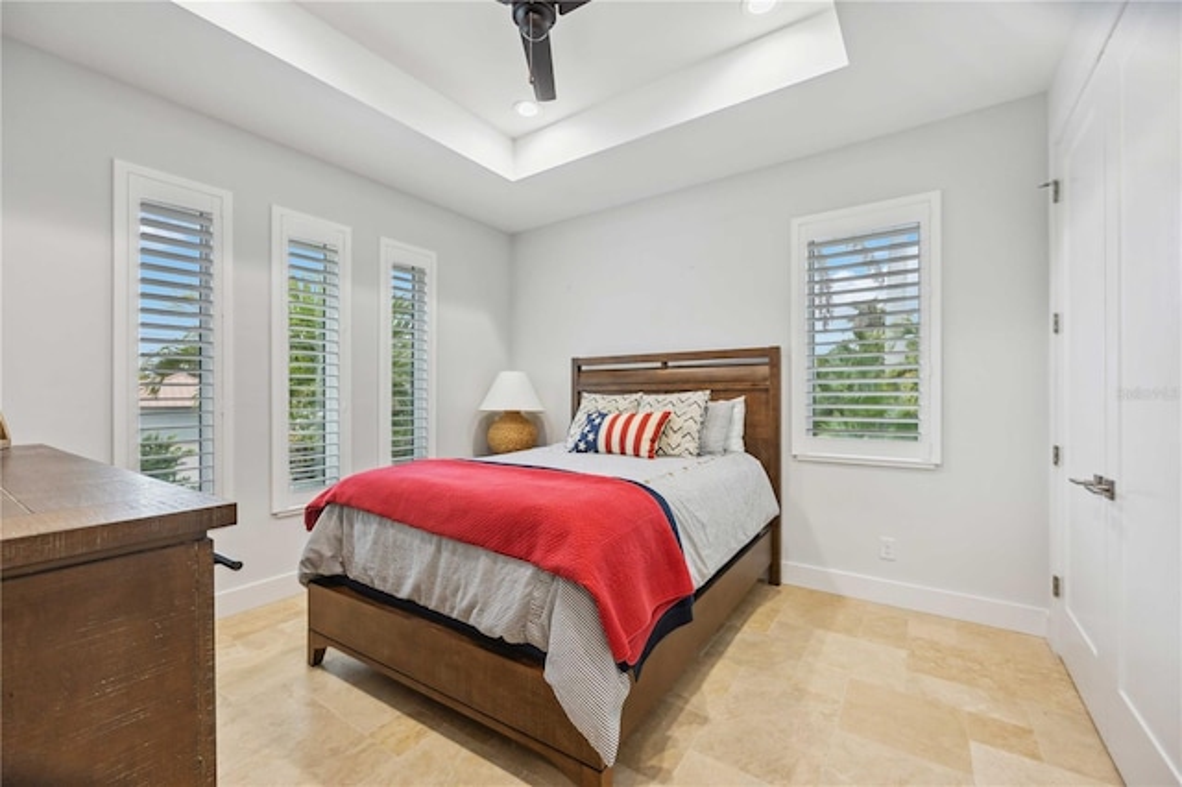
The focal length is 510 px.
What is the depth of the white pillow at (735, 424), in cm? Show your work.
Opposite edges: (737, 397), (735, 452)
Actual span ≈ 34.5 cm
Span in pixels = √((737 - 735)² + (452 - 397)²) = 55 px
Distance = focal length × actual span / span in pixels = 510 × 34.5 / 55 = 319.9 cm
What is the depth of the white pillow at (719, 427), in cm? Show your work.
Opposite edges: (720, 400), (711, 455)
Actual span ≈ 34.9 cm
Span in pixels = √((720 - 711)² + (455 - 400)²) = 56 px
Distance = focal length × actual span / span in pixels = 510 × 34.9 / 56 = 317.8 cm
